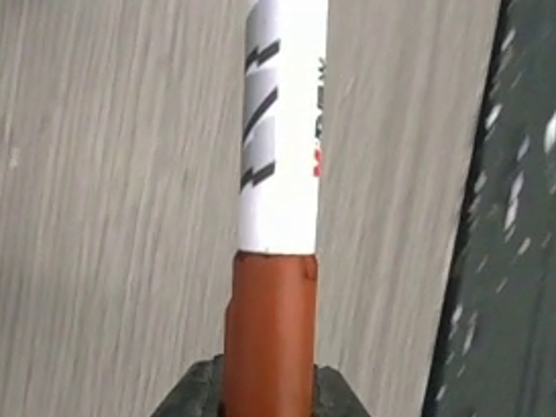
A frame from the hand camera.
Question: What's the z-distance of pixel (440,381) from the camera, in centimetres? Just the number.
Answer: 35.8

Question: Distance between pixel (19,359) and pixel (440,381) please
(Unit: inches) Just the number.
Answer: 6.6

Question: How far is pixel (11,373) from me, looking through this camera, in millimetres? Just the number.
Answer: 296

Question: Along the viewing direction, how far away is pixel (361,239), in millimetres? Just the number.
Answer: 342

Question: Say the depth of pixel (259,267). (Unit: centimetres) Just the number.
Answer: 11.0

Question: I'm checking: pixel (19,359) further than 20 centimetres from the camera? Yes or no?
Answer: yes

